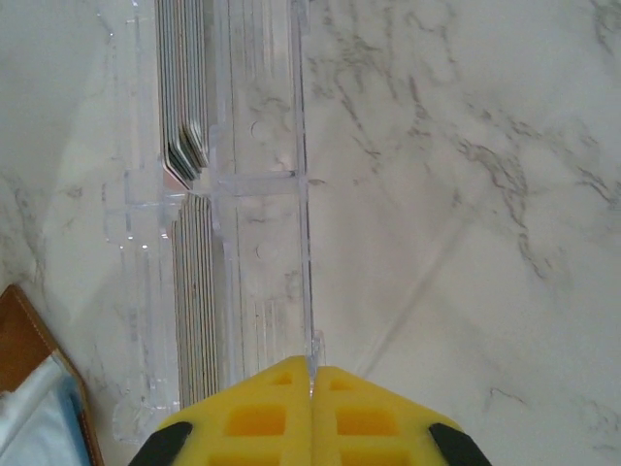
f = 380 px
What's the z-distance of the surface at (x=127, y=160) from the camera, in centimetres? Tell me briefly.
From the viewpoint of this photo, the surface at (x=127, y=160) is 22.0 cm away.
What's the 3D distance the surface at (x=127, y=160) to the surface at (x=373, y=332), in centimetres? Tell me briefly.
The surface at (x=127, y=160) and the surface at (x=373, y=332) are 16.7 cm apart.
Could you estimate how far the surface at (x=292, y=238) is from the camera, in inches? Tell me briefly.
The estimated depth of the surface at (x=292, y=238) from the camera is 7.3 in.
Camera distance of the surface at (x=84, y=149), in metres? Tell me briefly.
Measured from the camera, the surface at (x=84, y=149) is 0.230 m away.
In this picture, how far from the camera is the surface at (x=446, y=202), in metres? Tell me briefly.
Relative to the camera, the surface at (x=446, y=202) sits at a depth of 0.164 m.
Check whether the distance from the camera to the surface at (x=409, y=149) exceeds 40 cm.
no
